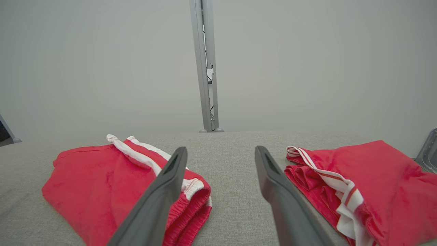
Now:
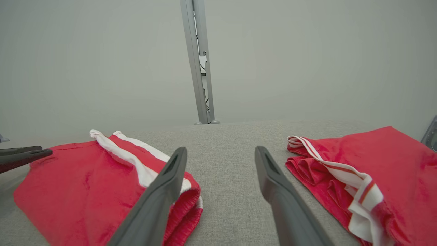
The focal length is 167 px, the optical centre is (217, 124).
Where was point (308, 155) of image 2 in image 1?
[304, 164]
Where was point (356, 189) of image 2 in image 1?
[343, 193]
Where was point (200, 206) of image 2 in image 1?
[210, 204]
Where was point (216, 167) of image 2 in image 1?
[222, 172]
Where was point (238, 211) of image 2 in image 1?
[241, 210]
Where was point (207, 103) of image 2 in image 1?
[211, 111]
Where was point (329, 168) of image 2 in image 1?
[321, 176]
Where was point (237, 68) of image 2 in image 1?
[241, 80]
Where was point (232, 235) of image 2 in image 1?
[236, 230]
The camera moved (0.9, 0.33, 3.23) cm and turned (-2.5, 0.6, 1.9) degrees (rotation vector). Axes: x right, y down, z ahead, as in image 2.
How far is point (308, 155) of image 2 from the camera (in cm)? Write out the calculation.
In image 1: (304, 164)
Lens distortion: small
With the camera's turn undone = (304, 164) rotated by (2.5, -0.6, -1.9) degrees = (302, 153)
Parallax in x = 302 − 308 = -6 px, too small to triangulate
Depth by eye ≈ 23.1 cm
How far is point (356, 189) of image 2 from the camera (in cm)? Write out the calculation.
In image 1: (343, 193)
Lens distortion: small
With the camera's turn undone = (343, 193) rotated by (2.5, -0.6, -1.9) degrees = (340, 180)
Parallax in x = 340 − 356 = -16 px
Pixels from centre = 340 − 217 = 123 px
Depth = (focal length × move right − pixels from centre × move ahead) / parallax = (167 × 0.9 − 123 × 3.23) / (-16) = (150.3 − 397.29) / (-16) = -246.99 / (-16) = 15.4 cm
